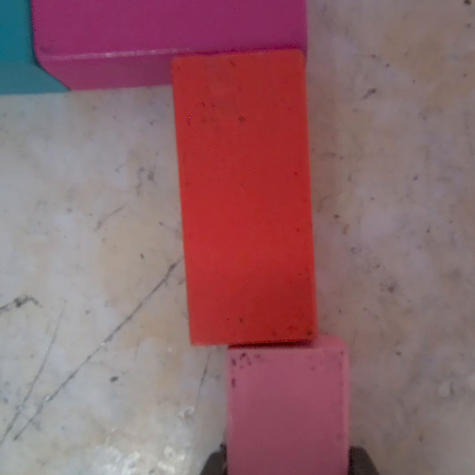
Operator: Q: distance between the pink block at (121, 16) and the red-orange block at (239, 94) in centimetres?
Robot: 3.0 centimeters
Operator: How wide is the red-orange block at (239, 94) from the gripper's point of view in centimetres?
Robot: 2.9 centimeters
